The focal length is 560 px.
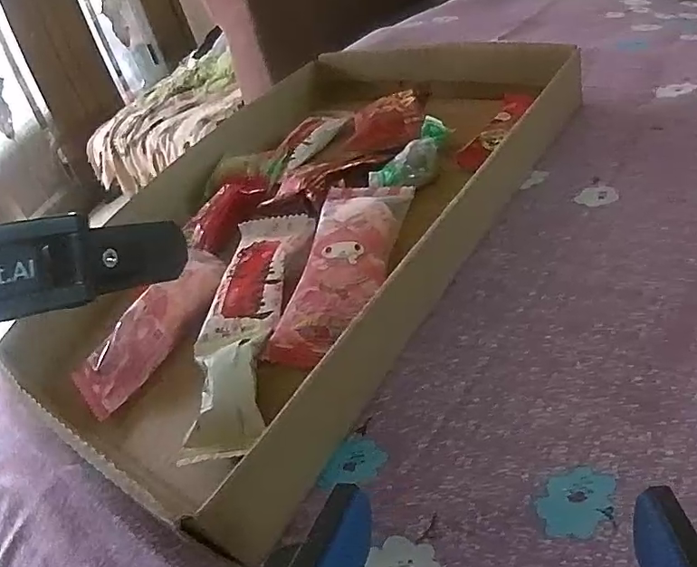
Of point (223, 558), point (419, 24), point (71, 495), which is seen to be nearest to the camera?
point (223, 558)

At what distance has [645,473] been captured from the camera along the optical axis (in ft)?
0.422

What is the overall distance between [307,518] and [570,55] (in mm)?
257

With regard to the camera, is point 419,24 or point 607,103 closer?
point 607,103

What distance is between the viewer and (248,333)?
0.217 m

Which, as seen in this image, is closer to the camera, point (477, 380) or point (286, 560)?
point (286, 560)

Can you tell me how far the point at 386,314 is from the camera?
0.174m

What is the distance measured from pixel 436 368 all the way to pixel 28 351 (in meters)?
0.225

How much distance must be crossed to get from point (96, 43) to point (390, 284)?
127.50 inches

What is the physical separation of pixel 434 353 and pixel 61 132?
3.150 meters

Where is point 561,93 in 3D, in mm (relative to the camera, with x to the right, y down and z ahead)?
(104, -100, 261)

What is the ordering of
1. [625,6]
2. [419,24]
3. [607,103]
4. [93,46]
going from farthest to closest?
[93,46] → [419,24] → [625,6] → [607,103]

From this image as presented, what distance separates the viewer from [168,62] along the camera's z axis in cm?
311.3

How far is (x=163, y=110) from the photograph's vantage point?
2.173 m

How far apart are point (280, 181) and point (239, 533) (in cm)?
21.9

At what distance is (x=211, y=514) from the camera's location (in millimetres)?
132

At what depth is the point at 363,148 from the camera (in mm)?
300

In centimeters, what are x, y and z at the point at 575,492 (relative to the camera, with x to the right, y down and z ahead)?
(5.9, 5.6, 13.3)

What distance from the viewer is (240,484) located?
0.137 metres

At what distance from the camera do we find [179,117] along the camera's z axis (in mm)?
1990

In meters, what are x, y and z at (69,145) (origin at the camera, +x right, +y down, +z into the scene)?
(-1.596, -0.783, 2.779)

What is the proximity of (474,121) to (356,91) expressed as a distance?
11.8 centimetres

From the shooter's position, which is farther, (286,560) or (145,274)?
(145,274)
